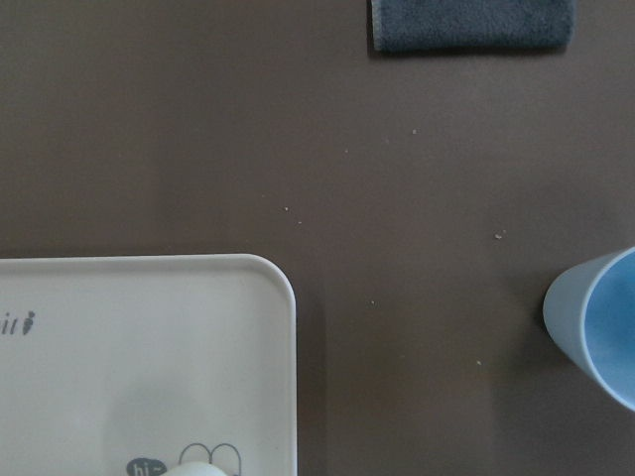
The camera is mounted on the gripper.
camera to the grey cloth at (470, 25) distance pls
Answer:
0.283 m
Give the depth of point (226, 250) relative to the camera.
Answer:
0.308 m
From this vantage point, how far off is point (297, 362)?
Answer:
0.295 m
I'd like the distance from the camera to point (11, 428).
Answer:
0.320 m
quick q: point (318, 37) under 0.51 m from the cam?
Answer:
Yes
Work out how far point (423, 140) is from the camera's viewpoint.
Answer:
0.294 m
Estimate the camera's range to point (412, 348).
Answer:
0.285 m
